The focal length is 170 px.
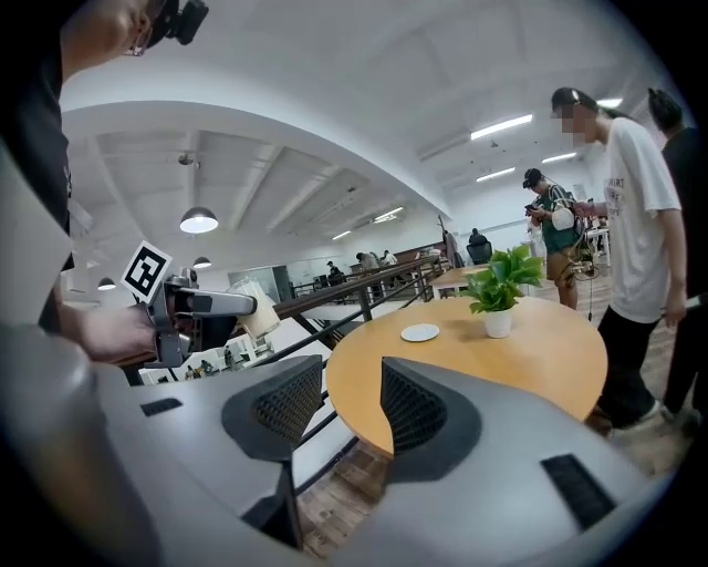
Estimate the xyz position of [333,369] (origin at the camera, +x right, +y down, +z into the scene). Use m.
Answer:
(-0.063, 0.313, 0.535)

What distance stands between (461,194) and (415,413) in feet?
23.107

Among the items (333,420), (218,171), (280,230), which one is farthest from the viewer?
(280,230)

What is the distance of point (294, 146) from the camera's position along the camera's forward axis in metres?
1.154

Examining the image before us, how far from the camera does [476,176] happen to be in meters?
4.369

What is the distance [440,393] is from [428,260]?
2.681 metres

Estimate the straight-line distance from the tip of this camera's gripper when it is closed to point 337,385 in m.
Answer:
0.421

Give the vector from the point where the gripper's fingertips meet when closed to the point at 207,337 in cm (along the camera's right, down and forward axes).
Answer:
(-21.2, 3.6, 9.3)

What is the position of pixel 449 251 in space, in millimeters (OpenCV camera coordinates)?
(1771, -486, 2761)

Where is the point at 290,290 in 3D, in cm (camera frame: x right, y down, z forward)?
(-228.9, 44.3, 600.9)

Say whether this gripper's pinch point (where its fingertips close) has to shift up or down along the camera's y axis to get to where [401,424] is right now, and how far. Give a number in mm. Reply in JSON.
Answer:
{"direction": "down", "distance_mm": 36}

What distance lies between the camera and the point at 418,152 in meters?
3.456

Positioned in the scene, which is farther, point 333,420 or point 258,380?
point 333,420

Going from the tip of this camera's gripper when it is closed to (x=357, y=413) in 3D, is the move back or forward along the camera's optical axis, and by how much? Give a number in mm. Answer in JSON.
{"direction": "forward", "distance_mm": 210}

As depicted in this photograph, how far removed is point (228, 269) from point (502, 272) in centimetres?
678.4

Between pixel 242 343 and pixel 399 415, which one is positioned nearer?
pixel 399 415

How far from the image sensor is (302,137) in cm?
108.0

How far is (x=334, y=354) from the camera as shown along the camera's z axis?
0.644m

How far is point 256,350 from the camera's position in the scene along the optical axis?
5.346 m

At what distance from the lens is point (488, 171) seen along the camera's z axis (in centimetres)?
399.7

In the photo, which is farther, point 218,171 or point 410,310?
point 218,171

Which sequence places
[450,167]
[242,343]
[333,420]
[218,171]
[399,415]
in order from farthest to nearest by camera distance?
[242,343]
[450,167]
[218,171]
[333,420]
[399,415]

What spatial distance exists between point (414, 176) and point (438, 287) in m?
2.437

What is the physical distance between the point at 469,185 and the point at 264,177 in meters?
6.467

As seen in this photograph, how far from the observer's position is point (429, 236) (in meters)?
5.819

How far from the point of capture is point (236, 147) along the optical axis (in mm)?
2243

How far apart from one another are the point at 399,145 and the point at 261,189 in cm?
357.5
